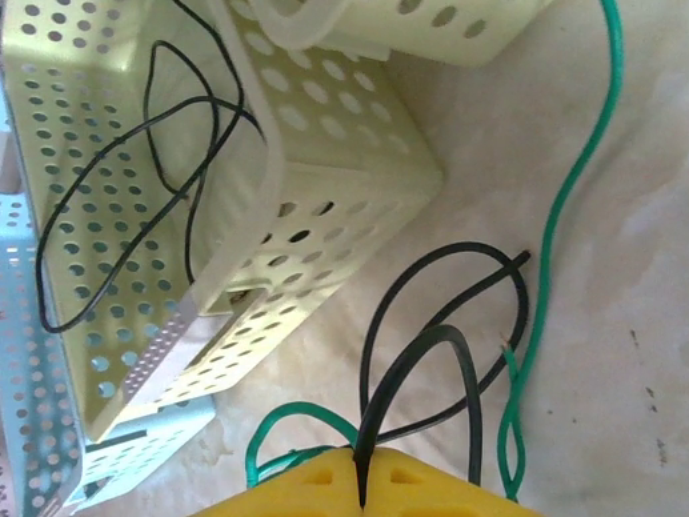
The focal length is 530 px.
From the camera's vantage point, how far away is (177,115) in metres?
0.347

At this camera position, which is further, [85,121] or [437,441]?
[85,121]

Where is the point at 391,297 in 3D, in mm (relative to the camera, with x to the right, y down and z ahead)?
(19, 16, 210)

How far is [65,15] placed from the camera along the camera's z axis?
1.185 feet

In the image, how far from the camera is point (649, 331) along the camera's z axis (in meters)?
0.144

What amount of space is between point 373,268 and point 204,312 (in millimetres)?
83

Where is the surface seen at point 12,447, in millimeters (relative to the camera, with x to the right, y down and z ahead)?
(-268, 152, 418)

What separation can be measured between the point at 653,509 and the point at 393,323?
10.9 cm

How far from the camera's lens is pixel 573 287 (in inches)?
6.30

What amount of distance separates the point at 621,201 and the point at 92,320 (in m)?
0.265

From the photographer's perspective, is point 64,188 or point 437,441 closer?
point 437,441

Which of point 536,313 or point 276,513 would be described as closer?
point 276,513

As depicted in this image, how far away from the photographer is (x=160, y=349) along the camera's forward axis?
184mm

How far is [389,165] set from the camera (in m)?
0.168

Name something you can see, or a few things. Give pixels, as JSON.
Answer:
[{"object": "green cable", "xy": [595, 129]}]

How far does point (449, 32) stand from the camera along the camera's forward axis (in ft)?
0.502

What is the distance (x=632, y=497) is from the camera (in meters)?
0.148

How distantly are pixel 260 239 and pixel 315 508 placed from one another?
84 millimetres
